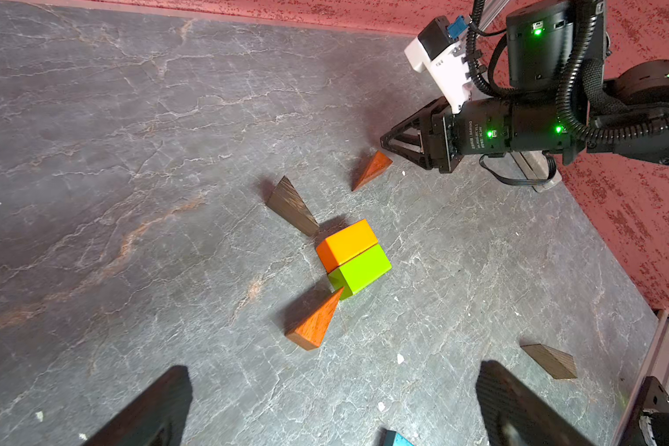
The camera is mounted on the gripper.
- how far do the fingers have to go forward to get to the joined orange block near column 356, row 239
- About 21.0 centimeters.
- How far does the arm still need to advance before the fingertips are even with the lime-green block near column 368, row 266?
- Something like 19.2 centimeters.
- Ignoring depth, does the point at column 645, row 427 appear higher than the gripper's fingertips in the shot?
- No.
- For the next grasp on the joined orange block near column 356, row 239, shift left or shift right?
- Right!
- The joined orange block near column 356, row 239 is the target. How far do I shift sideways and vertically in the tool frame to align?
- It's 2.4 centimeters to the right and 8.2 centimeters down.
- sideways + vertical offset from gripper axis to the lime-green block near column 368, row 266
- Aligning the claw with the lime-green block near column 368, row 266 in gripper coordinates takes 3.6 centimeters to the right and 10.2 centimeters down.
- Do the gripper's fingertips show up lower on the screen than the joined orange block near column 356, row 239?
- Yes.
